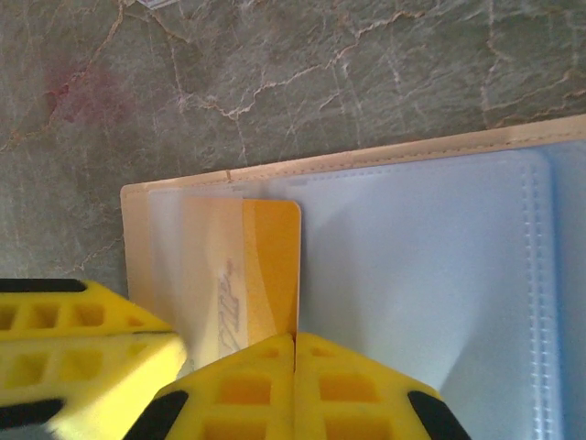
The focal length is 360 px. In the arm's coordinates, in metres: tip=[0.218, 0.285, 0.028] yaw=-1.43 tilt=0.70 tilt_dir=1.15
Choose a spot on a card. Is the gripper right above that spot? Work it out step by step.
Card: at (271, 260)
Spot straight below the gripper: (314, 340)
Error right in the picture ≈ -0.012 m
Error up in the picture ≈ 0.022 m
Picture right, in the arm's axes = (cos(yaw), sin(yaw)) = (cos(-1.43), sin(-1.43)) = (0.140, -0.990)
Picture up, in the arm's axes = (-sin(yaw), cos(yaw)) = (0.990, 0.140)
Move = error right * picture right + error up * picture up = -0.012 * (0.140, -0.990) + 0.022 * (0.990, 0.140) = (0.020, 0.015) m
Goal = tip + move = (0.218, 0.285) + (0.020, 0.015) = (0.238, 0.300) m
Distance to move = sqrt(0.020^2 + 0.015^2) = 0.025 m
Lined up (within 0.02 m)? 0.025 >= 0.02, so no
